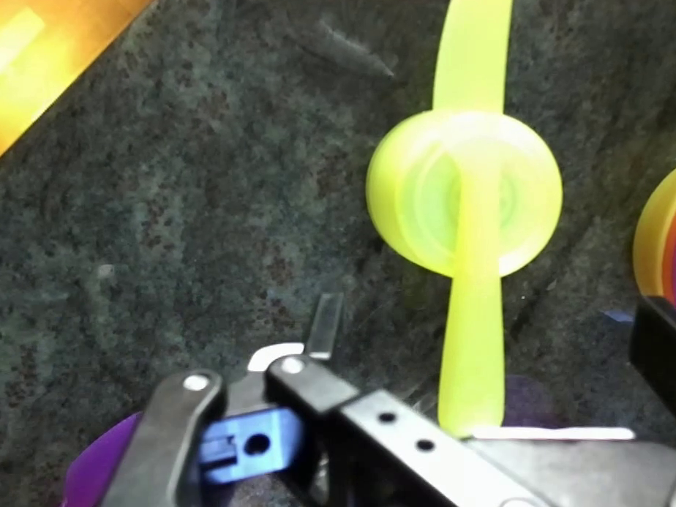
please estimate depth for the cup located at x=396, y=198
Use a full sentence.
The cup located at x=396, y=198 lies at roughly 189 millimeters from the camera.
please estimate depth for the spot at x=308, y=48
Use a full sentence.
The spot at x=308, y=48 lies at roughly 250 millimeters from the camera.
please estimate depth for the spot at x=215, y=118
Use a full sentence.
The spot at x=215, y=118 lies at roughly 257 millimeters from the camera.
please estimate depth for the spot at x=410, y=273
Use a full sentence.
The spot at x=410, y=273 lies at roughly 264 millimeters from the camera.
please estimate depth for the spot at x=409, y=160
Use a full sentence.
The spot at x=409, y=160 lies at roughly 189 millimeters from the camera.
please estimate depth for the spot at x=132, y=276
Use a full sentence.
The spot at x=132, y=276 lies at roughly 270 millimeters from the camera.
